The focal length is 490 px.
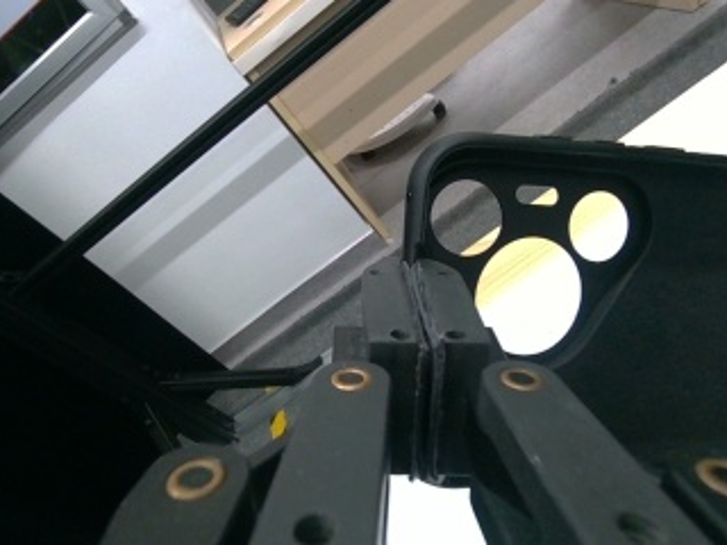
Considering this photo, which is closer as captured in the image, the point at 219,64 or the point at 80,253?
the point at 80,253

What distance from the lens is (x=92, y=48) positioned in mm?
1100

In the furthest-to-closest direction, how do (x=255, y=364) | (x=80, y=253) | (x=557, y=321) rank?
(x=255, y=364)
(x=80, y=253)
(x=557, y=321)

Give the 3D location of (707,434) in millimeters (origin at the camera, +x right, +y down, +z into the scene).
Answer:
(79, 37, 113)

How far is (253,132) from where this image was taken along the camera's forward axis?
1.31 m

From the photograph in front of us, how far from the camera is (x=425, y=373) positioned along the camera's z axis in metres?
0.08

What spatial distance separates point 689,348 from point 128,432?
144.3cm

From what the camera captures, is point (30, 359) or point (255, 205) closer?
point (30, 359)

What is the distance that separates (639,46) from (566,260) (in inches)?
59.60

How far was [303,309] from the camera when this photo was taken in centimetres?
167.4

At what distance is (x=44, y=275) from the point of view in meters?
1.07

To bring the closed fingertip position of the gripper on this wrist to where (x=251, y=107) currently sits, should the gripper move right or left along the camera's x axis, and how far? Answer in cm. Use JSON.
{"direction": "left", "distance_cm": 23.4}

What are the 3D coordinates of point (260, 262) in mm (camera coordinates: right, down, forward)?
(-324, -32, 1539)

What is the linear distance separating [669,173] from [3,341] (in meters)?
1.37

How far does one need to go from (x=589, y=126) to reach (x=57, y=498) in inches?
66.01

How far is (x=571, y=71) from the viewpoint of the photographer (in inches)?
65.98

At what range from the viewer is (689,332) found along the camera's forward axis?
0.371ft

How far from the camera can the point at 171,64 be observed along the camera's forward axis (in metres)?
1.16

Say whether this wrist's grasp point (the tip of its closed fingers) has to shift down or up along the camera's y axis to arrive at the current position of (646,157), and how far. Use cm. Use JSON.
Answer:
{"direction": "up", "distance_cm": 3.0}

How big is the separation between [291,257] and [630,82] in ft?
3.80

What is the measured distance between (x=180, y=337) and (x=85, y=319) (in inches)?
9.22

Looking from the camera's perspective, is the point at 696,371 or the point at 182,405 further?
the point at 182,405

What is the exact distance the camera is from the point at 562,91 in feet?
5.36

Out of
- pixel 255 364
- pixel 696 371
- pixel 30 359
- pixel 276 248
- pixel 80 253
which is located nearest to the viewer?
pixel 696 371

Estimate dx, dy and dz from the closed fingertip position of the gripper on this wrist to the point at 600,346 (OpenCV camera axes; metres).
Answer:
(0.047, 0.010, 0.001)

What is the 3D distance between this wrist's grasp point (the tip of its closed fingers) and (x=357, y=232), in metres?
1.48

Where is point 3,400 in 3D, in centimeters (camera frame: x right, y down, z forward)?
(-79.1, 28.2, 106.3)
